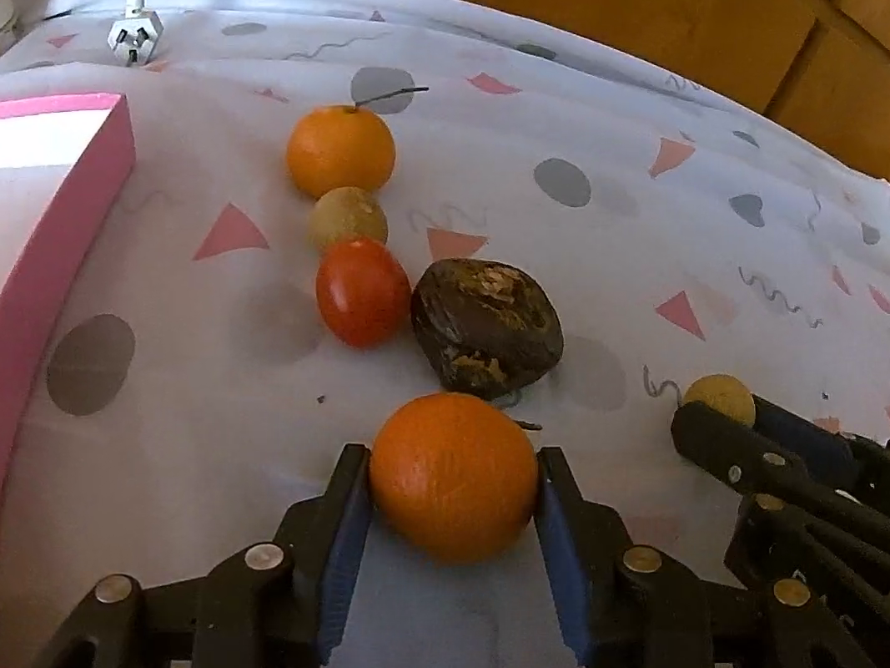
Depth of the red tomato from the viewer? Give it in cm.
13

